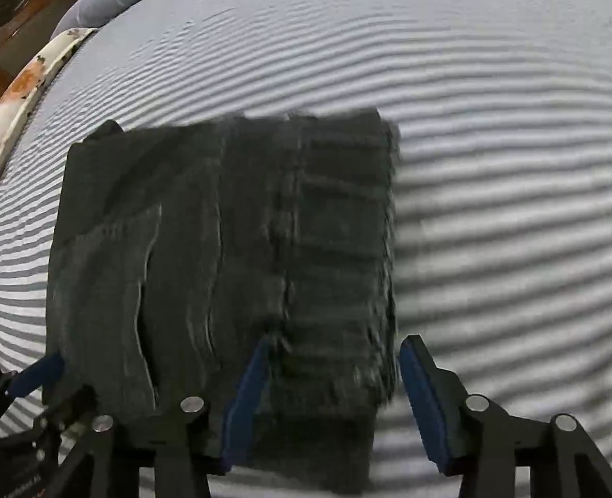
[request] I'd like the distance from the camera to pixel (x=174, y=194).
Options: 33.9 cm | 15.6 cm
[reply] 15.6 cm
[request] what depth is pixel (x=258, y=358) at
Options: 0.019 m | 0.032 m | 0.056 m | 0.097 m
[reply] 0.097 m
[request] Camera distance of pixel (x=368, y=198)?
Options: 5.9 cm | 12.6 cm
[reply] 12.6 cm
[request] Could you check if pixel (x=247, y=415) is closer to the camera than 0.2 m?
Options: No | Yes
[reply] Yes
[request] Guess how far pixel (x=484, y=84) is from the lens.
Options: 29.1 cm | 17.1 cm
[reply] 17.1 cm
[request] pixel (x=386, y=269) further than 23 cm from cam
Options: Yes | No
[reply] No
